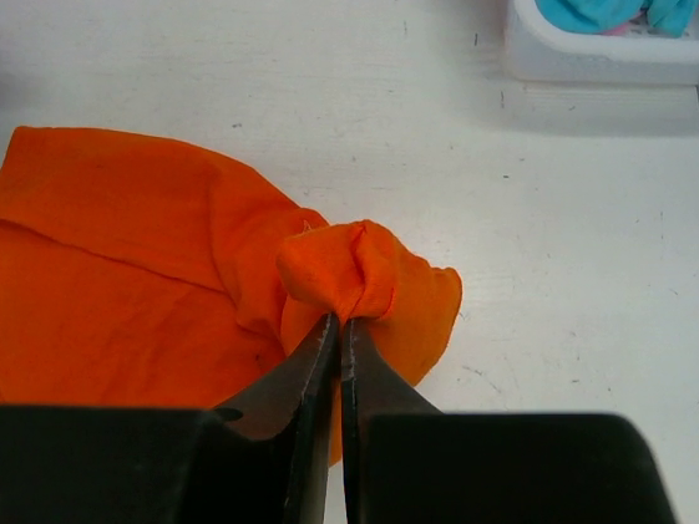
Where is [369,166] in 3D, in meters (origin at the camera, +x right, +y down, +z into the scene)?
(0.016, -0.077, 0.395)

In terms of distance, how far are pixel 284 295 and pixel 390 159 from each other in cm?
14.7

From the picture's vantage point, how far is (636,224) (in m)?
0.41

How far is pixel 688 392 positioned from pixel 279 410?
426 millimetres

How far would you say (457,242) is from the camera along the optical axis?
1.278 ft

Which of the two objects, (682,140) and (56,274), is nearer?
(56,274)

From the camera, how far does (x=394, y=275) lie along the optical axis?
151 mm

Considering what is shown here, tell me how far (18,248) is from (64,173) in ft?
0.20

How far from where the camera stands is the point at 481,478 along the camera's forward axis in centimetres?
3.2

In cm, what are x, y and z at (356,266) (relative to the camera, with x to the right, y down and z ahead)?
(0.2, 0.2, 14.8)

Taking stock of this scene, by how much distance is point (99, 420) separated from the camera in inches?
1.35

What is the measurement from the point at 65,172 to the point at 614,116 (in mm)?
451

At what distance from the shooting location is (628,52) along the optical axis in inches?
12.48

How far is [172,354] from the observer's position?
1.135 ft

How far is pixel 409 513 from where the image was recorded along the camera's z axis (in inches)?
1.19

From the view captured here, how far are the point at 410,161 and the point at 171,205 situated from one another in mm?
189

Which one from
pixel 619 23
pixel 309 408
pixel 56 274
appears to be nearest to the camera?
pixel 309 408

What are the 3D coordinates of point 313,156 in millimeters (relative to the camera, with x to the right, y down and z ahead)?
(-29, -84, 392)

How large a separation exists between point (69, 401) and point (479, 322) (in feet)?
0.98

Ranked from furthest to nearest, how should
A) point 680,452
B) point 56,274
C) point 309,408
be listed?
point 680,452, point 56,274, point 309,408

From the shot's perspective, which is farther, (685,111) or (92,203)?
(685,111)

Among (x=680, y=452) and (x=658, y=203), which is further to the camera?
(x=658, y=203)

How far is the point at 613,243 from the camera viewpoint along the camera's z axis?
40.1cm
